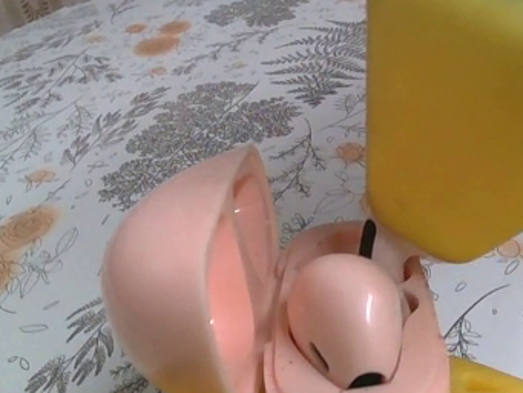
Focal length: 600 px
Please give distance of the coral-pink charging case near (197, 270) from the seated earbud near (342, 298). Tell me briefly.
0.6 inches or so.
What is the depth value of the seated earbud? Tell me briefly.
It's about 2.5 inches away.
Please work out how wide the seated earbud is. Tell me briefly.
0.5 inches
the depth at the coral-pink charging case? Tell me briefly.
About 2.3 inches from the camera.
